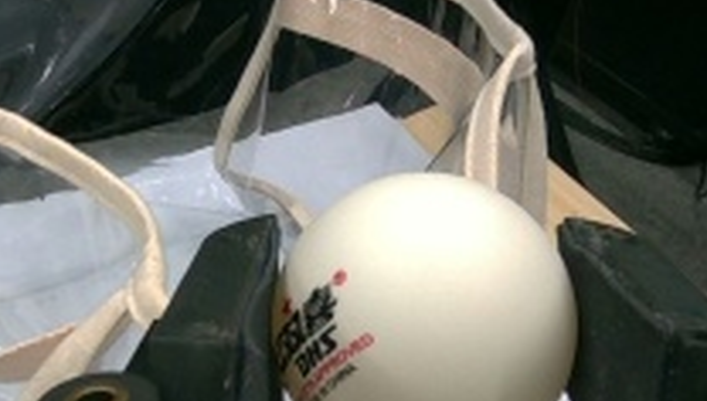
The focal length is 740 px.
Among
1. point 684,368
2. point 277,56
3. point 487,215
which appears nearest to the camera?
point 684,368

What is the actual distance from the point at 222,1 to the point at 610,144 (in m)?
1.375

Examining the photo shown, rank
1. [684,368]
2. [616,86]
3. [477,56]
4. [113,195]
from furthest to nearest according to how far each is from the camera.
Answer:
[616,86]
[477,56]
[113,195]
[684,368]

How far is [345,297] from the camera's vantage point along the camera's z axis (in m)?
0.086

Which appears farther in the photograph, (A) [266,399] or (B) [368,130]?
(B) [368,130]

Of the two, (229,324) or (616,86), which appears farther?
(616,86)

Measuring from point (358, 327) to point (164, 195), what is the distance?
1.286 ft

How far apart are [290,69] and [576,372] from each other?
315mm

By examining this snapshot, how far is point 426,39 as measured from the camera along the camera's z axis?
0.337 meters

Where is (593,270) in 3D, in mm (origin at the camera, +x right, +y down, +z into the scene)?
(28, 8, 87)

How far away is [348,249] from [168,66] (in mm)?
290

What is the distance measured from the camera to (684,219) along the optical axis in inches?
57.00

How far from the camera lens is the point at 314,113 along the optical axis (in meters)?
0.529

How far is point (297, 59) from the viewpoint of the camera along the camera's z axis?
395 millimetres

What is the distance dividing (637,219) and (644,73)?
325 mm

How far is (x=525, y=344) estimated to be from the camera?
0.085 m

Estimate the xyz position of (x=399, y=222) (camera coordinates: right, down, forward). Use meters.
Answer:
(0.006, 0.003, 0.090)

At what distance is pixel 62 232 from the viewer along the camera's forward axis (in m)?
0.427

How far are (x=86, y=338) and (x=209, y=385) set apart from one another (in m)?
0.113

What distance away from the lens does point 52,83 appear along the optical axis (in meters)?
0.322

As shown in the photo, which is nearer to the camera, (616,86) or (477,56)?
(477,56)

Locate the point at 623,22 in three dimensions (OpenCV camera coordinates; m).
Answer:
(0.552, -0.363, 1.517)

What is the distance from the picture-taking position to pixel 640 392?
75 millimetres
